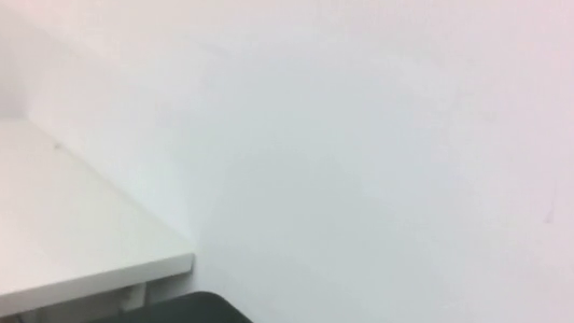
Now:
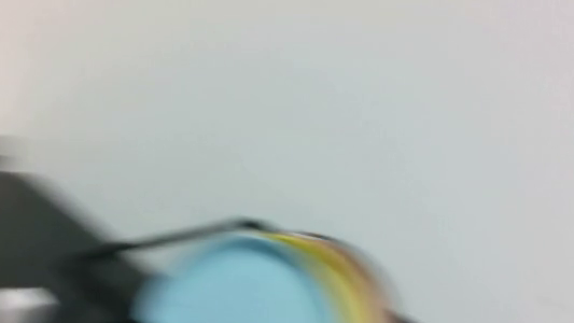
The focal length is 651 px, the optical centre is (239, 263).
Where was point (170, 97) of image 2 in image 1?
[326, 221]
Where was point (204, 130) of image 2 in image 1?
[362, 254]
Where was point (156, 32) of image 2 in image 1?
[307, 159]
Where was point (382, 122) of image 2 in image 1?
[562, 249]
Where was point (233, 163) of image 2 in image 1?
[395, 287]
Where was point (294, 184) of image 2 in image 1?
[465, 313]
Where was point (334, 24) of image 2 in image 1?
[492, 144]
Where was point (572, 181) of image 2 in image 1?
out of view
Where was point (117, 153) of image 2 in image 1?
[281, 274]
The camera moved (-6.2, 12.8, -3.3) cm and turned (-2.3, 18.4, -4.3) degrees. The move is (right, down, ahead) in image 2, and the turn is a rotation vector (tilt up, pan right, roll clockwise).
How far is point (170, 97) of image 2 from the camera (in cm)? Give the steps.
Match in image 1: (326, 221)
Lens distortion: small
Corrected for the turn = (326, 221) rotated by (2.3, -18.4, 4.3) degrees = (119, 193)
Parallax in y = 193 − 97 = 96 px
Pixels from centre = 193 − 263 = -70 px
Depth = (focal length × move down − pixels from centre × move ahead) ÷ parallax = (651 × 12.8 − (-70) × (-3.3)) ÷ 96 = (8332.8 − 231) ÷ 96 = 8101.8 ÷ 96 = 84.4 cm
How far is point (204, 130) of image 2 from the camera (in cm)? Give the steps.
Match in image 1: (362, 254)
Lens distortion: small
Corrected for the turn = (362, 254) rotated by (2.3, -18.4, 4.3) degrees = (152, 229)
Parallax in y = 229 − 130 = 99 px
Pixels from centre = 229 − 263 = -34 px
Depth = (focal length × move down − pixels from centre × move ahead) ÷ parallax = (651 × 12.8 − (-34) × (-3.3)) ÷ 99 = (8332.8 − 112.2) ÷ 99 = 8220.6 ÷ 99 = 83.0 cm
